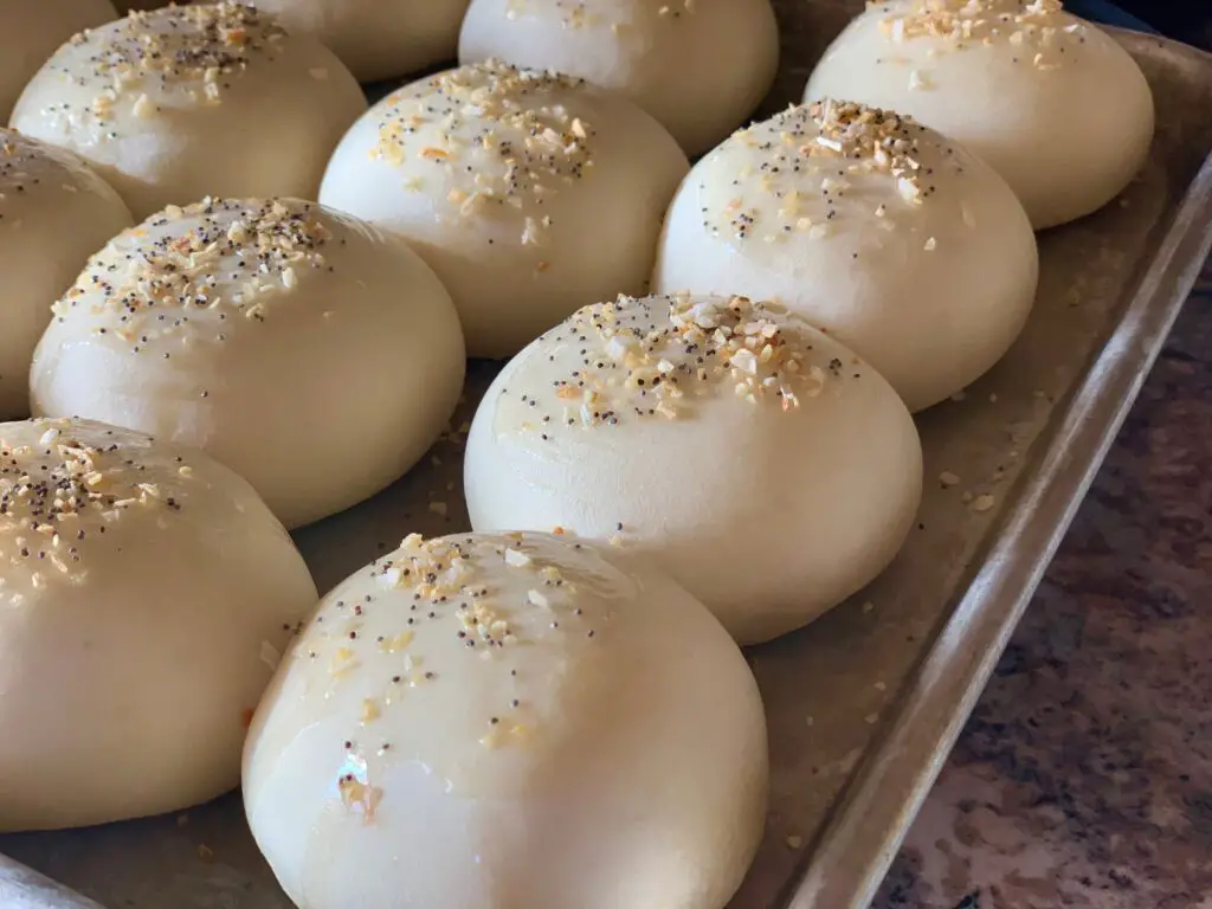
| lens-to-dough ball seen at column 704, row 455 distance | 16 in. |
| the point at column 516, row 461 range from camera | 16 in. |
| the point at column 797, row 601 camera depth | 16 in. |
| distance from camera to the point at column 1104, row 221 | 20 in. |
